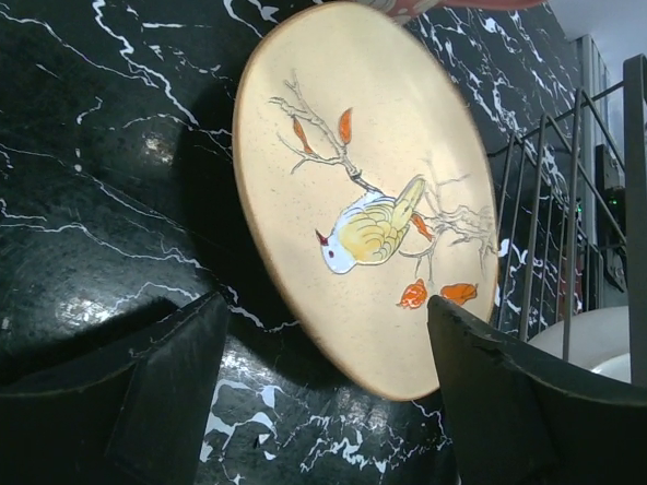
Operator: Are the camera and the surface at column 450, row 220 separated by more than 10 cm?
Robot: yes
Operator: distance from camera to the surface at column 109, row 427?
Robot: around 7.3 cm
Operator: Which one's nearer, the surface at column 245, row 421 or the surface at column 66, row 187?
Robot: the surface at column 66, row 187
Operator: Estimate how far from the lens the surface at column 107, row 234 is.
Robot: around 15.1 cm
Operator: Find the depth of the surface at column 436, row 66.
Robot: around 26.0 cm
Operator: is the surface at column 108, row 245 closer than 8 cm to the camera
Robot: no
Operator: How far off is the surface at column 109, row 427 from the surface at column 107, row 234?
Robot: around 9.3 cm
